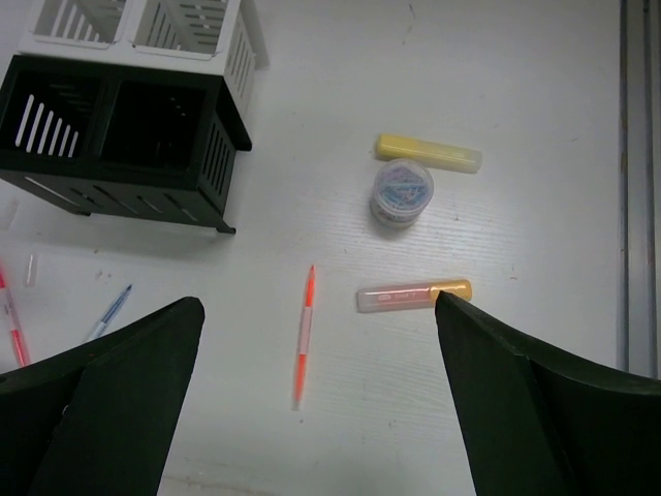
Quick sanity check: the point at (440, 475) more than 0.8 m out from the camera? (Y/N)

N.

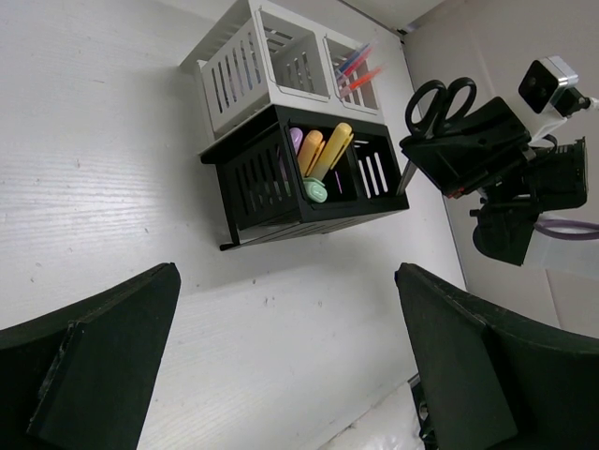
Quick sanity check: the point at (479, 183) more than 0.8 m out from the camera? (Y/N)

N.

